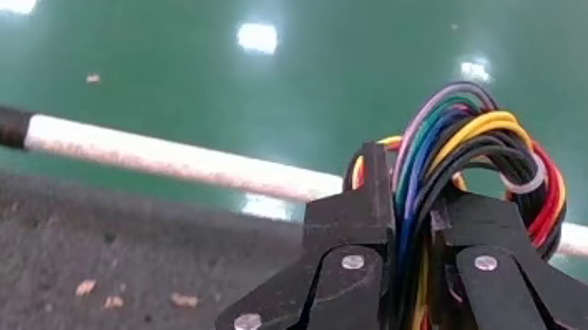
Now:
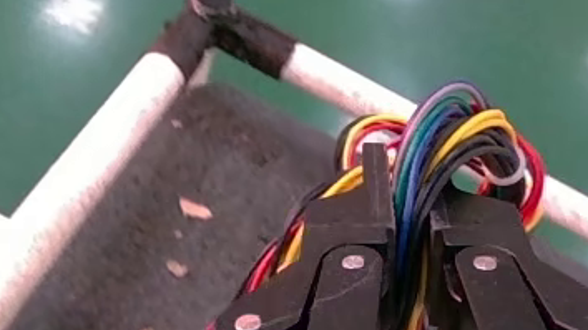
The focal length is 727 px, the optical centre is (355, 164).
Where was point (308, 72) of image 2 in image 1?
[44, 137]
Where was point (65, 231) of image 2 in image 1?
out of view
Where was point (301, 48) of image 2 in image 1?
[39, 119]
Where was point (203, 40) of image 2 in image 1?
out of view
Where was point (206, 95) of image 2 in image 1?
out of view
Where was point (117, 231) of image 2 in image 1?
out of view
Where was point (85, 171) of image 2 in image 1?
out of view
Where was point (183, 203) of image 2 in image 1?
out of view
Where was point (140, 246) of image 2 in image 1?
out of view
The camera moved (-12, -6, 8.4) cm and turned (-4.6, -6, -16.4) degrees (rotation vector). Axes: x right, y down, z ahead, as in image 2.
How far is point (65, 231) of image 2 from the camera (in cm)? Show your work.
Match in image 1: out of view, so can't triangulate
Depth ≈ 35.0 cm
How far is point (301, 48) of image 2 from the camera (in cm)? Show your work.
Match in image 1: (39, 119)
Lens distortion: small
With the camera's turn undone = (39, 119) rotated by (4.6, 6, 16.4) degrees = (154, -11)
Parallax in x = 154 - 301 = -147 px
Pixels from centre = 154 - 355 = -201 px
Depth = (focal length * move right - pixels from centre * move ahead) / parallax = (727 * (-12) - (-201) * 8.4) / (-147) = (-8724 - (-1688.4)) / (-147) = -7035.6 / (-147) = 47.9 cm
